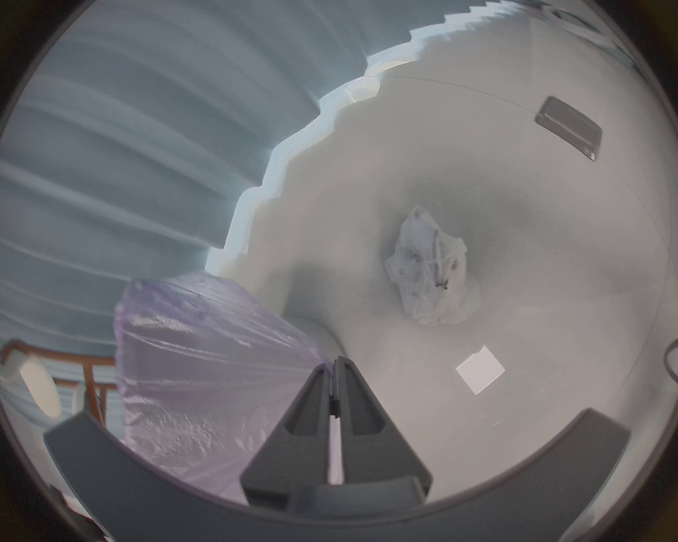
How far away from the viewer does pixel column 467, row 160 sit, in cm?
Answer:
19.7 cm
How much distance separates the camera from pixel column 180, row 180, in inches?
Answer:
13.5 in
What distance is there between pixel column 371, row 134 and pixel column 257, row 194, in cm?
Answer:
33.7 cm
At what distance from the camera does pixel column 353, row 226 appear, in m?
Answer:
0.278 m
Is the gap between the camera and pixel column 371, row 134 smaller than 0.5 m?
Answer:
Yes
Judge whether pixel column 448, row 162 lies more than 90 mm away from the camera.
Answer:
Yes
